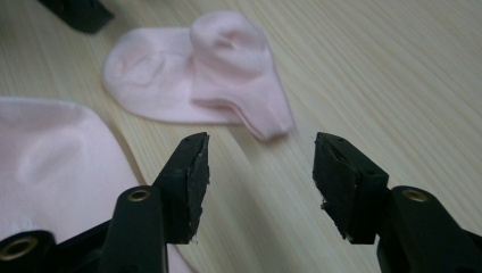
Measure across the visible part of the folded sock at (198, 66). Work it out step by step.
Physical span ≈ 12.5 cm
Opposite edges: (111, 50), (278, 81)
Span in pixels = sqrt((278 - 111)^2 + (81 - 50)^2) = 170 px
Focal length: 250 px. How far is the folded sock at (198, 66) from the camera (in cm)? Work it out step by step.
Distance from the camera = focal length * physical span / span in pixels = 250 * 12.5 / 170 = 18.4 cm
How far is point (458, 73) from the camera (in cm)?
20.1
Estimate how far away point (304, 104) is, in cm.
17.9
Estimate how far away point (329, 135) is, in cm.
9.5
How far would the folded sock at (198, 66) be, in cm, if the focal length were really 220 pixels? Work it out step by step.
Distance from the camera = focal length * physical span / span in pixels = 220 * 12.5 / 170 = 16.2 cm
